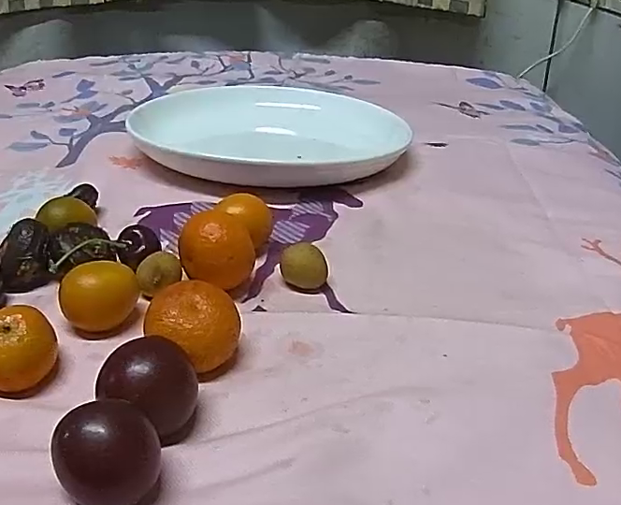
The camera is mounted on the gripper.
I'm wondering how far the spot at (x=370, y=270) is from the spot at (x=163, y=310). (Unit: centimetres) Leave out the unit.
14.5
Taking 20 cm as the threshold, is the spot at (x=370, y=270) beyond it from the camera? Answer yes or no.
Yes
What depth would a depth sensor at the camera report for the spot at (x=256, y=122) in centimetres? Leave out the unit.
58.7
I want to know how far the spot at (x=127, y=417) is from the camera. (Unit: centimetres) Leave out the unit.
18.0
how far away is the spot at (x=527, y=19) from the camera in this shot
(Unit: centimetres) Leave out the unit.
127.2
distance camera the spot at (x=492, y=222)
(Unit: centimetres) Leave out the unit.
42.6
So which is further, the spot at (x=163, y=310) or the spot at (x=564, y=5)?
spot at (x=564, y=5)
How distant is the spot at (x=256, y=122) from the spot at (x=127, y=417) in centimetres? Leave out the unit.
45.0
